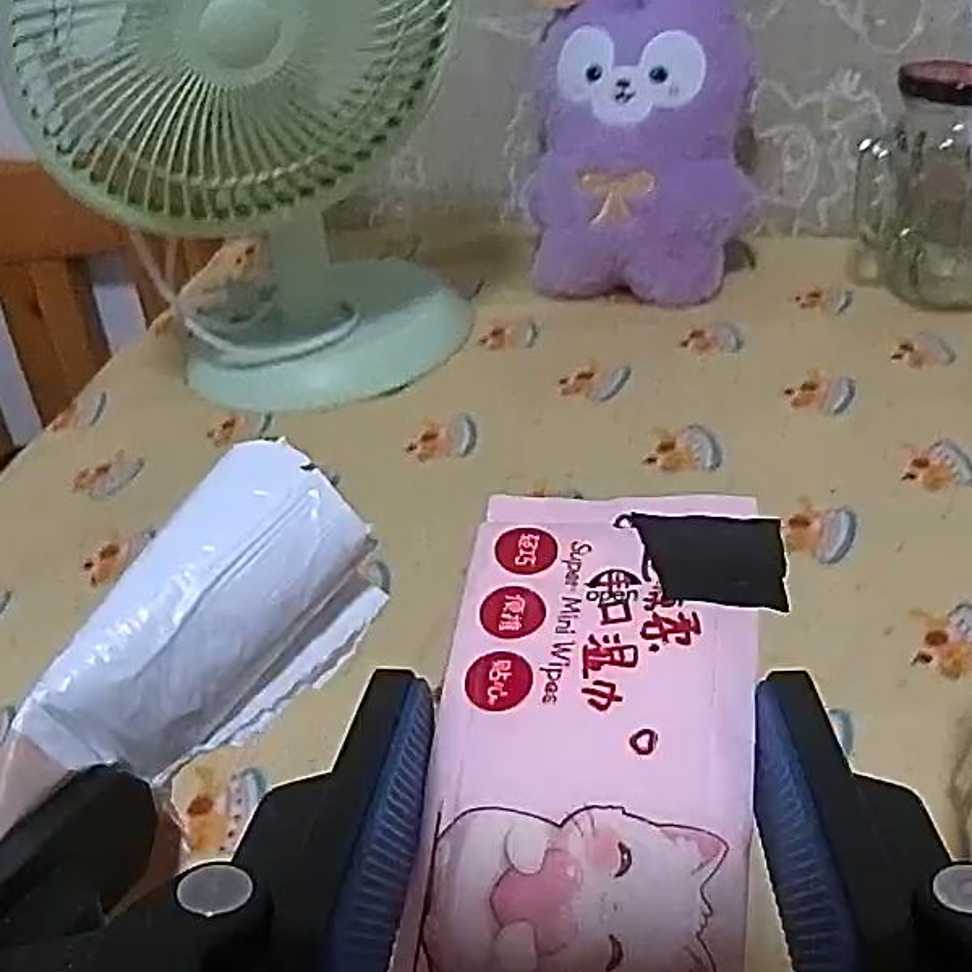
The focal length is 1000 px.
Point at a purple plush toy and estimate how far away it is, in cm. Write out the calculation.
Location: (642, 130)
Opposite edges: (540, 125), (744, 125)
Span in pixels = 744 - 540 = 204 px
Real span ≈ 12.5 cm
Distance from the camera = focal length * real span / span in pixels = 1000 * 12.5 / 204 = 61.3 cm
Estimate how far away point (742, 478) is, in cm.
44.5
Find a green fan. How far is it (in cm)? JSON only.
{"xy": [234, 65], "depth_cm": 38.8}
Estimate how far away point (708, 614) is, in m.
0.129
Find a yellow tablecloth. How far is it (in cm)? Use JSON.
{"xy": [760, 405], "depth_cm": 49.6}
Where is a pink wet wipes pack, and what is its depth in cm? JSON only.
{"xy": [582, 794], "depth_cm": 11.2}
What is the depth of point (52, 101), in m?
0.385
